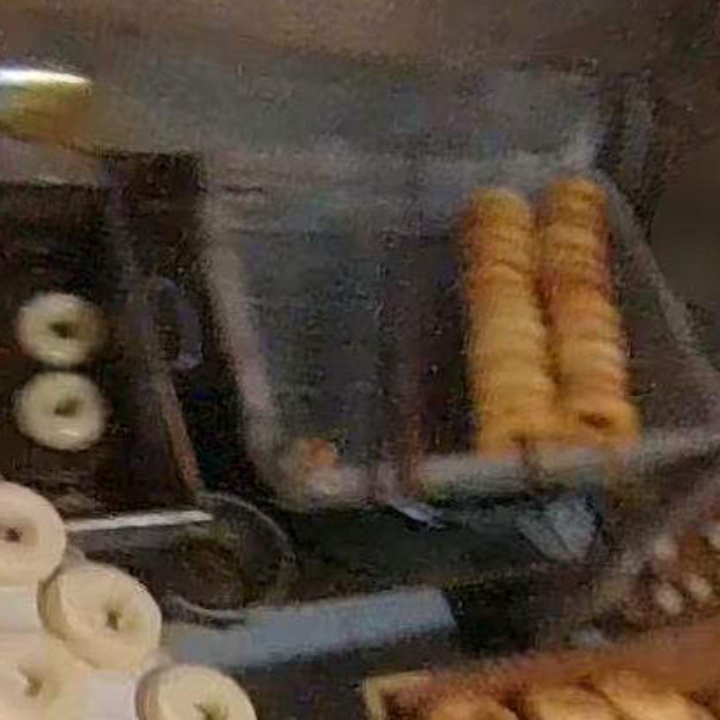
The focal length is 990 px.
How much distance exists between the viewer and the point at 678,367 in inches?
48.86

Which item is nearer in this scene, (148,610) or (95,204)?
(148,610)

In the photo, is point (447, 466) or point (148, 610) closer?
point (148, 610)

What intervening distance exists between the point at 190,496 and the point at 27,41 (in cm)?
54.9

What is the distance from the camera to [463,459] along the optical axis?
120.1 cm

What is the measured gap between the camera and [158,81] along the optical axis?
1.160 metres

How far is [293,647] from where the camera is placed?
4.147 ft

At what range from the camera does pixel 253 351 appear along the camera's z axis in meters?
1.142

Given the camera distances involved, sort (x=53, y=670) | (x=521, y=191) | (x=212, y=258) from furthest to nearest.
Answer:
(x=521, y=191) > (x=212, y=258) > (x=53, y=670)

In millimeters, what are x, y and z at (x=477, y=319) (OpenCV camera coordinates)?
(137, -45, 1197)

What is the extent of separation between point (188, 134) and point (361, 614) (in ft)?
2.060

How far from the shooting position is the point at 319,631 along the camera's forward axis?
126.9 centimetres

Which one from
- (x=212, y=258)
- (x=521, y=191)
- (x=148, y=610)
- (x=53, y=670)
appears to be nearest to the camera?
(x=53, y=670)

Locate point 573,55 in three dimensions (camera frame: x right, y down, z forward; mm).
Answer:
(242, -346, 1203)

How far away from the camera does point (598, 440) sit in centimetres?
119.5

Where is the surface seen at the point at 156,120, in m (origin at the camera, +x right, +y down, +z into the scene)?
(-0.238, -0.277, 1.170)

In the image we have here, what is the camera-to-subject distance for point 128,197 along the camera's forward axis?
3.784 feet

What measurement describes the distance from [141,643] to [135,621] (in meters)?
0.019

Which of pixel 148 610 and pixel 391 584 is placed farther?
pixel 391 584

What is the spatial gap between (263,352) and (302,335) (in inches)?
1.92

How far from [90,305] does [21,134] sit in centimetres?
21.1

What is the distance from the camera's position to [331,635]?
1.273 m

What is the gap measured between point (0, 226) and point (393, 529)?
602 mm
